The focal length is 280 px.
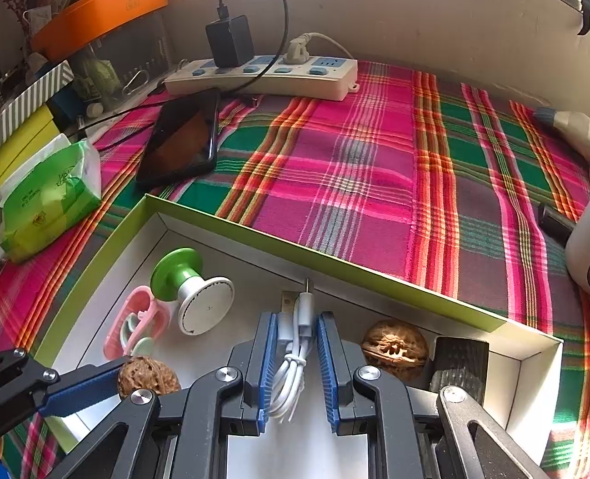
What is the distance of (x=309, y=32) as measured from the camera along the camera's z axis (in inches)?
13.67

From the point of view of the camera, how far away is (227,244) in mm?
152

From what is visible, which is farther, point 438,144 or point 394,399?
point 438,144

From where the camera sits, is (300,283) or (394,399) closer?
(394,399)

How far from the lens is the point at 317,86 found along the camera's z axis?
25.7 centimetres

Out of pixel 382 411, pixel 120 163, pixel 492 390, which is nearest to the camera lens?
pixel 382 411

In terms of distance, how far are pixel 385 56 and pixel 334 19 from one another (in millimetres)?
94

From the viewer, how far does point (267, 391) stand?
0.076 metres

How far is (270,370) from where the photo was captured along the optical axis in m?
0.088

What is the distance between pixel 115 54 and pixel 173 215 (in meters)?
0.399

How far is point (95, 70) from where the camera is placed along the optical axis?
0.303 metres

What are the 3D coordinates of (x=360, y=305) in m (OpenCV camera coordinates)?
(0.033, 0.033, 0.134)

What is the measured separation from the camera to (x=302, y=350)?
0.115 meters

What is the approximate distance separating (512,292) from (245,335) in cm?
15.8

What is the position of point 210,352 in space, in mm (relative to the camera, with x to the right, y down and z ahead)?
(-43, 58, 130)

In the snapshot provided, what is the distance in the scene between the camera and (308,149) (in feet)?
0.703

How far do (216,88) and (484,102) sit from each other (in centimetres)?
33.6

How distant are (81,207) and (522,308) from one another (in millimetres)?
341

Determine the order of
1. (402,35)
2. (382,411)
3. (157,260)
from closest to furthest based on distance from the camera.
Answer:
(382,411) → (157,260) → (402,35)

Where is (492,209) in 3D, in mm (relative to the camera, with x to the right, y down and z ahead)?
(142, -23, 165)

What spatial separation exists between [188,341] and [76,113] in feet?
1.700

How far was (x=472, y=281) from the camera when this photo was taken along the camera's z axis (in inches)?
5.43

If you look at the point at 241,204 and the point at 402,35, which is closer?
the point at 241,204
